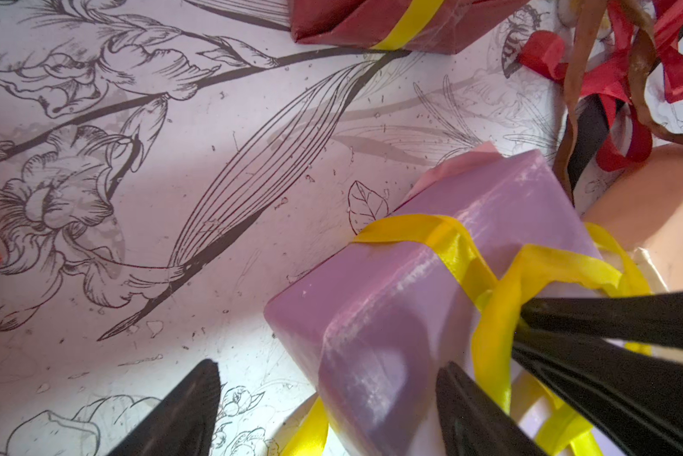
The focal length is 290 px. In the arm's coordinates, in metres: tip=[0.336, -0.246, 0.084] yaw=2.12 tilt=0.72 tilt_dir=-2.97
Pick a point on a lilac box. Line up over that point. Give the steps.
Lilac box: at (377, 318)
Going straight down, the gripper lands at: (330, 377)
Gap right in the image: about 0.015 m
Gap up in the image: about 0.018 m
Image right, in the arm's axes = (cos(yaw), sin(yaw)) = (cos(2.12), sin(2.12)) = (-0.522, 0.853)
Image up, in the arm's axes = (-sin(yaw), cos(yaw)) = (-0.853, -0.522)
Move = gap right * image right + gap up * image up = 0.015 * (-0.522, 0.853) + 0.018 * (-0.853, -0.522) = (-0.023, 0.003) m
New position = tip + move = (0.336, -0.246) + (-0.023, 0.003) = (0.313, -0.243) m
Distance to move = sqrt((-0.023)^2 + 0.003^2) = 0.023 m
Lined up already (within 0.02 m)? 0.023 >= 0.02, so no
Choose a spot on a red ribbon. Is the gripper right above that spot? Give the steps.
Red ribbon: at (673, 3)
Going straight down, the gripper lands at: (330, 377)
Gap right in the image: about 0.351 m
Gap up in the image: about 0.262 m
Image right, in the arm's axes = (cos(yaw), sin(yaw)) = (cos(2.12), sin(2.12)) = (-0.522, 0.853)
Image up, in the arm's axes = (-sin(yaw), cos(yaw)) = (-0.853, -0.522)
Move = gap right * image right + gap up * image up = 0.351 * (-0.522, 0.853) + 0.262 * (-0.853, -0.522) = (-0.407, 0.163) m
New position = tip + move = (0.336, -0.246) + (-0.407, 0.163) = (-0.071, -0.083) m
Distance to move = sqrt((-0.407)^2 + 0.163^2) = 0.438 m
Lined up (within 0.02 m)? 0.438 >= 0.02, so no
